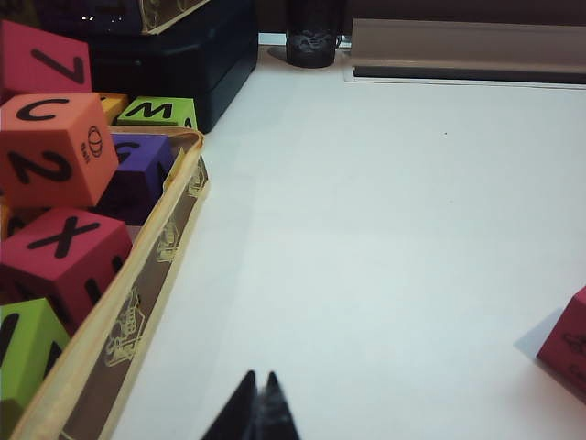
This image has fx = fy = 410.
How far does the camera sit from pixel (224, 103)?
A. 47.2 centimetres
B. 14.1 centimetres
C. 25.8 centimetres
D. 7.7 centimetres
A. 47.2 centimetres
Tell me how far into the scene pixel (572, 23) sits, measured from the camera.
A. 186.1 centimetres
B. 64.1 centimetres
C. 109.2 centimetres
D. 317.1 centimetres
B. 64.1 centimetres
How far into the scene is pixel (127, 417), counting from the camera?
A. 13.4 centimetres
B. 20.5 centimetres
B. 20.5 centimetres
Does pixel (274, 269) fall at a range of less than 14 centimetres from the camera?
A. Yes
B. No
B. No
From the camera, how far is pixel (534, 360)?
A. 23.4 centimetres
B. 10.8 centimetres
A. 23.4 centimetres
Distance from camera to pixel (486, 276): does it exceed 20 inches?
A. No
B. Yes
A. No
